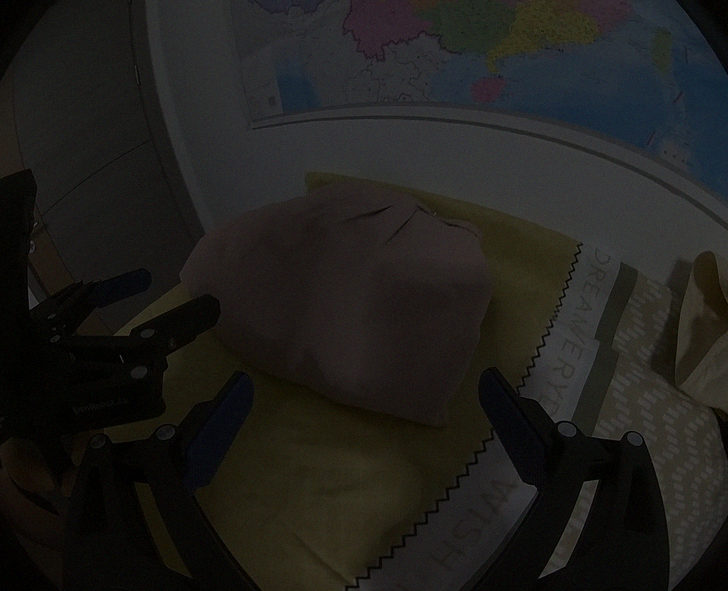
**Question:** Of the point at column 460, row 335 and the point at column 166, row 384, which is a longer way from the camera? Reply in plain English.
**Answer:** I'd go with the point at column 166, row 384.

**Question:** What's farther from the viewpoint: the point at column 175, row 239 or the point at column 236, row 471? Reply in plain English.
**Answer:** Looks like the point at column 175, row 239.

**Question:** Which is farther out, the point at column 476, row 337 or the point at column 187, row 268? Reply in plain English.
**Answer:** The point at column 187, row 268 is further.

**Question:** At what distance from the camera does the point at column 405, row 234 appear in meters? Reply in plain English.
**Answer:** The camera is 0.230m from the point at column 405, row 234.

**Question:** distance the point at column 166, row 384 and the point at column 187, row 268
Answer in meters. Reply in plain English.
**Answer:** It comes to 0.169m.

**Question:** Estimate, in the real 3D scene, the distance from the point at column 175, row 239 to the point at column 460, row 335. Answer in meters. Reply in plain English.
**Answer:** Roughly 1.275m in a straight line.

